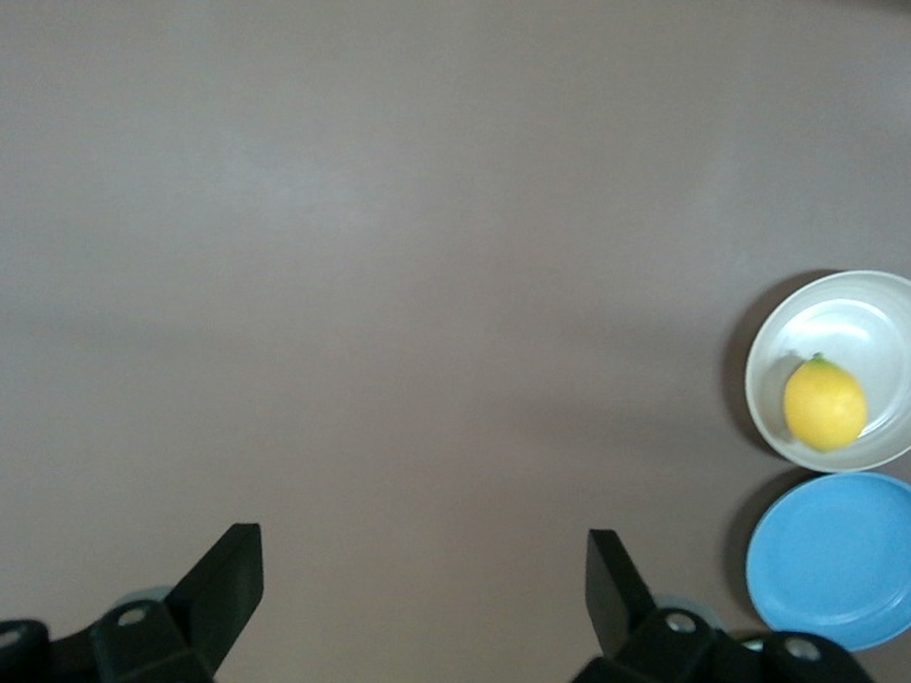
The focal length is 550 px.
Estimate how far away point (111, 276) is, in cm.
55.3
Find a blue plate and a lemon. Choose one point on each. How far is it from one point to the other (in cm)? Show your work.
Blue plate: pixel (834, 564), depth ~ 57.8 cm
Lemon: pixel (826, 406), depth ~ 49.3 cm
Offset across the image ~ 18.8 cm
Depth offset = 57.8 - 49.3 = 8.5 cm
Straight-line distance = sqrt(offset across the image**2 + depth offset**2) = sqrt(18.8**2 + 8.5**2) = 20.6 cm
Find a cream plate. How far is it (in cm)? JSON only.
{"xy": [854, 305], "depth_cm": 53.1}
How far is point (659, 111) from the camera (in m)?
0.515
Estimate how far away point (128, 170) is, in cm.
53.5
